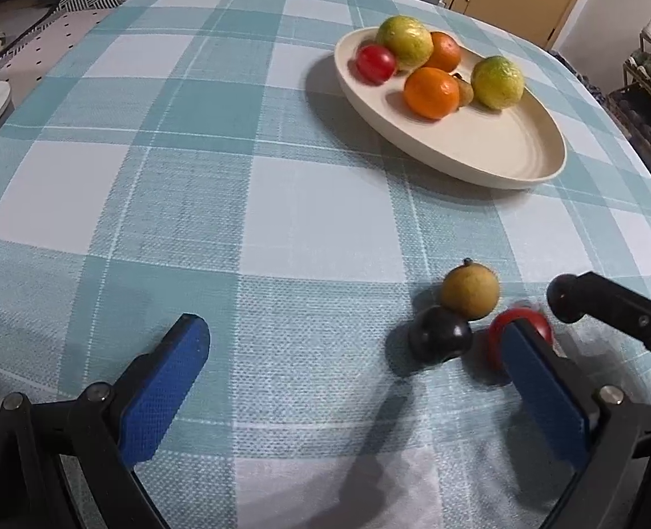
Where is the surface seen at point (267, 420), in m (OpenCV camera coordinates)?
(-0.022, 0.059, 0.122)

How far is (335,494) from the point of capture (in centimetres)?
11.1

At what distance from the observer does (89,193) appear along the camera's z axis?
151 millimetres

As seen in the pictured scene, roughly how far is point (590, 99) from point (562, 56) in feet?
7.411

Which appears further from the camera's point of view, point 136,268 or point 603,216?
point 603,216

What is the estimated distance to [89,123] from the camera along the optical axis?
0.174m

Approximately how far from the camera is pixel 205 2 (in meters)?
0.287

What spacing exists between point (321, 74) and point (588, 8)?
2689 mm

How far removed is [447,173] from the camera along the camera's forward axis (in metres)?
0.190

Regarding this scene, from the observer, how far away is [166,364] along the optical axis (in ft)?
0.291

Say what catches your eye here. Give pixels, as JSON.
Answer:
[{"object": "smooth red tomato", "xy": [537, 323]}]

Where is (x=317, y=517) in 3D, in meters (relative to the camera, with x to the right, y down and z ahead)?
(-0.005, 0.094, 0.105)

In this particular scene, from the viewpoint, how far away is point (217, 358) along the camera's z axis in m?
0.130

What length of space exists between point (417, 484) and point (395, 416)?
0.031 m

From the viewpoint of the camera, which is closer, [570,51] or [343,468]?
[343,468]

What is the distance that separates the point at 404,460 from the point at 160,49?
1.041ft

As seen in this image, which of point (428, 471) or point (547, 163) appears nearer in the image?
point (428, 471)

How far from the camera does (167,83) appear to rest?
20.4 centimetres
